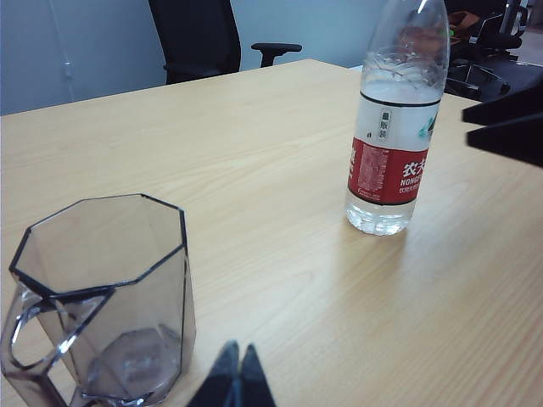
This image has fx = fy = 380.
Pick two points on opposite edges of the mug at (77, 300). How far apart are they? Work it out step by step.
True size ≈ 8.3 cm
Edge pixels: (12, 300), (193, 300)
Apparent size = 193 − 12 = 181 px
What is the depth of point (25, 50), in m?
1.530
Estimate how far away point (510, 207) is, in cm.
41.3
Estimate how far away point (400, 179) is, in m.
0.334
